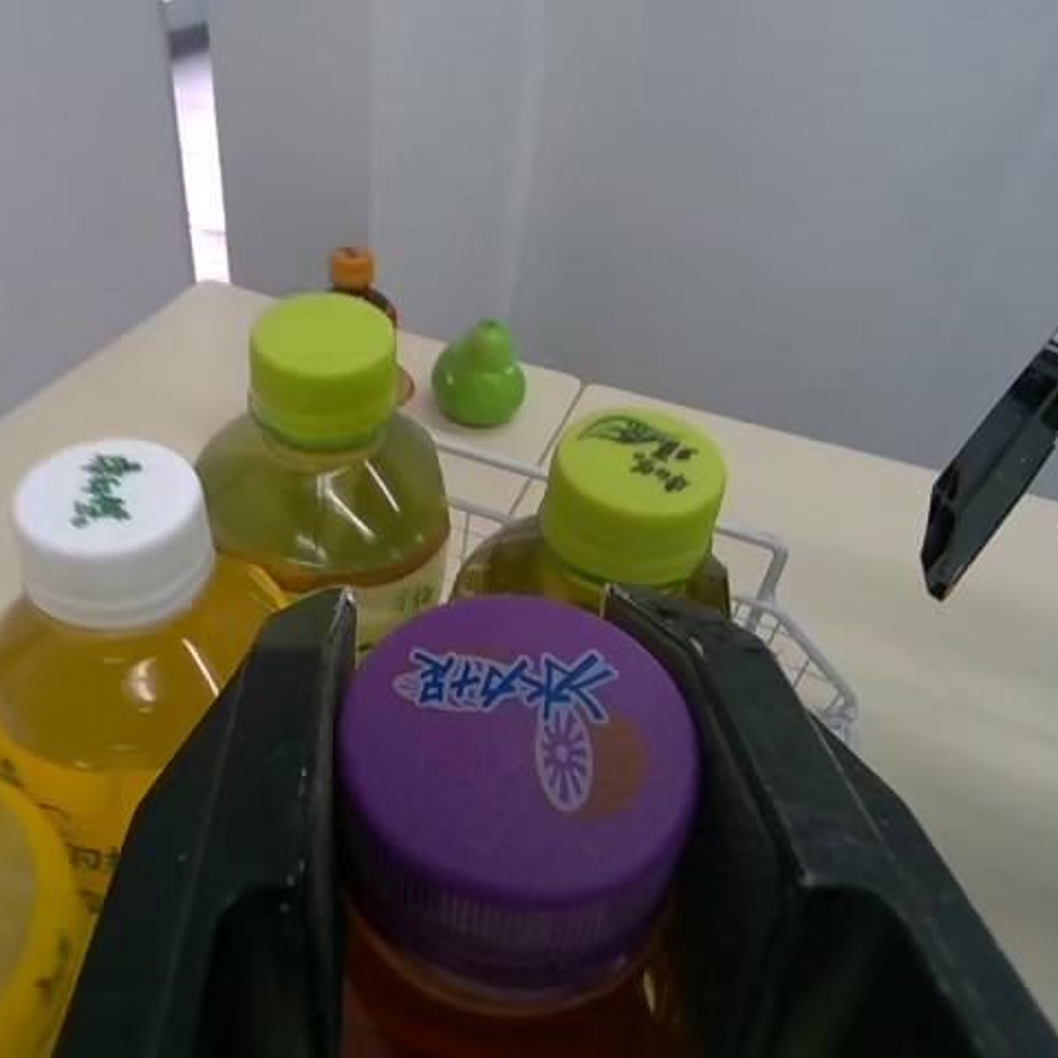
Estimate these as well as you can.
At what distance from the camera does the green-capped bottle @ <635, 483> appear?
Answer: about 12.9 cm
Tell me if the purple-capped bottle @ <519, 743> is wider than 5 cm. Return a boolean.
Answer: false
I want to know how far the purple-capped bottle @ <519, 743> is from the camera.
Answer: about 7.1 cm
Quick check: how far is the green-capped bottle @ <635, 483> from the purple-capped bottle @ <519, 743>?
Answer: about 6.8 cm
